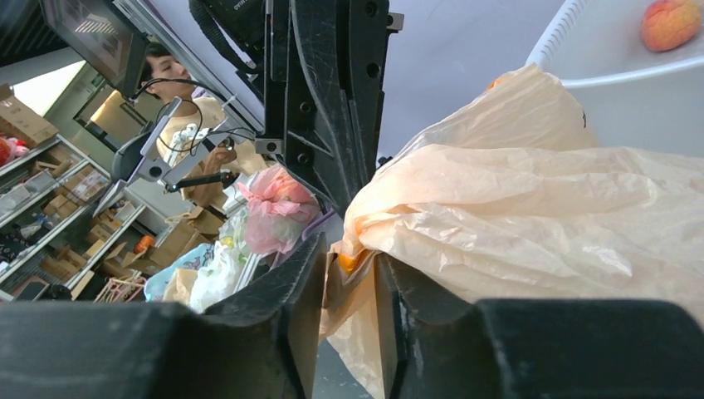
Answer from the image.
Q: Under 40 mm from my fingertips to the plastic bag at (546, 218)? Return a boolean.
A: False
